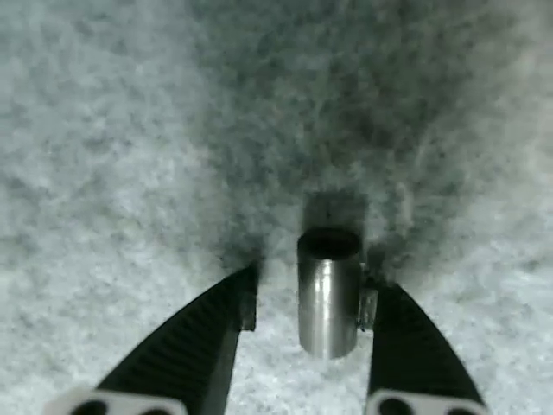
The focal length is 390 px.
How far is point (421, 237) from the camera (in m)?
0.12
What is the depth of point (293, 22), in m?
0.09
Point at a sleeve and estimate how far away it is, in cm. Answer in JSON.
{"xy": [328, 295], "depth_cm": 10.6}
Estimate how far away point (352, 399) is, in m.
0.14
